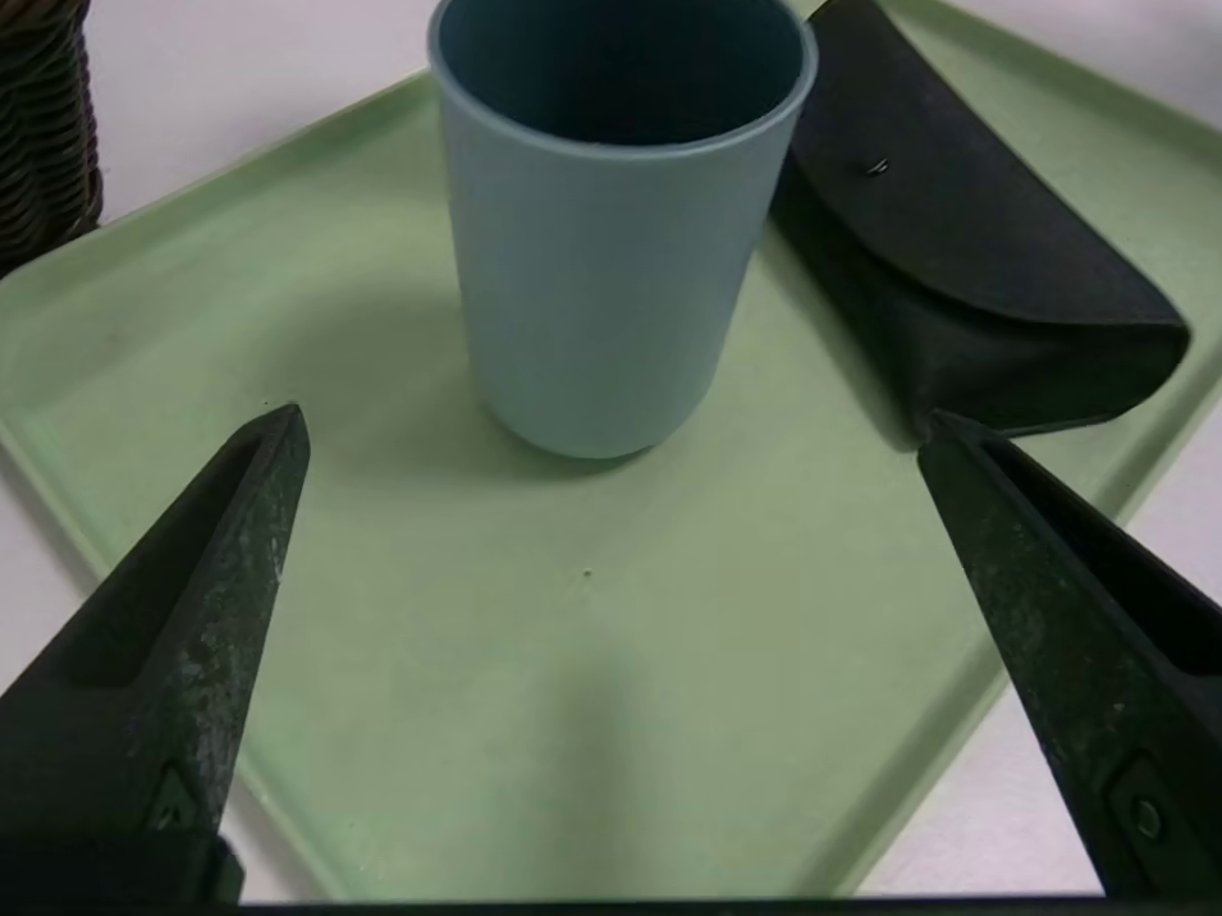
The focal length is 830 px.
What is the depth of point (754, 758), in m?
0.183
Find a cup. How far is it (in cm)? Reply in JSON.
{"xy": [619, 95], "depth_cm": 19.3}
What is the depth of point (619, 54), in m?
0.186
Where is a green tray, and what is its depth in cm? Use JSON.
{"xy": [631, 677], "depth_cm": 19.2}
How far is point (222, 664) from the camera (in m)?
0.087
